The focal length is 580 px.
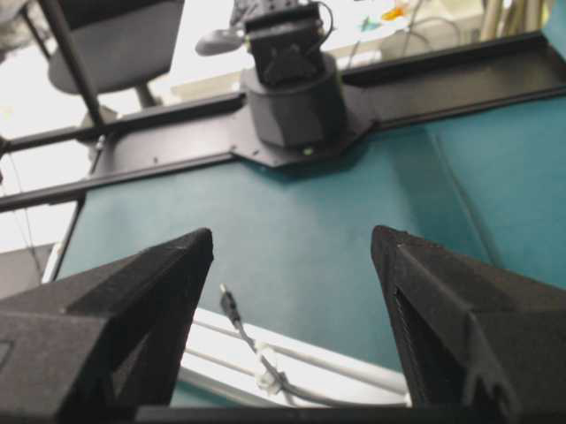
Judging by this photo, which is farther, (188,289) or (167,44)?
(167,44)

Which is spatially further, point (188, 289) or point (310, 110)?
point (310, 110)

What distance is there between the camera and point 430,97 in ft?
2.666

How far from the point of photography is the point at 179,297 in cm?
13.1

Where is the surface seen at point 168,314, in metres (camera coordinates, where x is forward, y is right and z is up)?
(0.129, -0.025, -0.021)

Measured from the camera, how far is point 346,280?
575 millimetres

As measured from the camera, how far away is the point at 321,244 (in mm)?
623

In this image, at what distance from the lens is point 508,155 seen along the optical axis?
0.676 m

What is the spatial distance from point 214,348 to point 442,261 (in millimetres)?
422

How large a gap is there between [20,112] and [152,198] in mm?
2143

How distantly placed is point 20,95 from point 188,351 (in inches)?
102.59

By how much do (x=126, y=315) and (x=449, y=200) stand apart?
1.901 feet

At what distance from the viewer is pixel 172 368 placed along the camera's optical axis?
0.413 ft

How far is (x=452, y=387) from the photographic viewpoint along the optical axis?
0.117 metres

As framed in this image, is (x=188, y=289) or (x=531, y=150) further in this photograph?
(x=531, y=150)

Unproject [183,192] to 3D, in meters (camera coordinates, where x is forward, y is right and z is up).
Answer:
(0.749, -0.126, 0.037)

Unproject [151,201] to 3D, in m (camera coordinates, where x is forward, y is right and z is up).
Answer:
(0.746, -0.167, 0.025)

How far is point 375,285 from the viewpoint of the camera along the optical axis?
56.3 cm

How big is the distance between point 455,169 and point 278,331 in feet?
0.973

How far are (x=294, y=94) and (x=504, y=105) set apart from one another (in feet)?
0.923

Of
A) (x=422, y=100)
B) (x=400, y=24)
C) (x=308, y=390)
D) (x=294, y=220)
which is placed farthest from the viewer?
(x=400, y=24)

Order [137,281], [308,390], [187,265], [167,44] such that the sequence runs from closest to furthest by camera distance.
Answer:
1. [137,281]
2. [187,265]
3. [308,390]
4. [167,44]

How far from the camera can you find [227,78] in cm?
111.7
